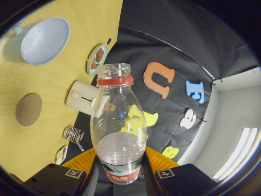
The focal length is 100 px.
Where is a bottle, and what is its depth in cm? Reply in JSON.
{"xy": [118, 122], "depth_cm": 8.4}
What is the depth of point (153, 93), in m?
0.851
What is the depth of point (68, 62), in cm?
31.7
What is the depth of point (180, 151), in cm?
101.5
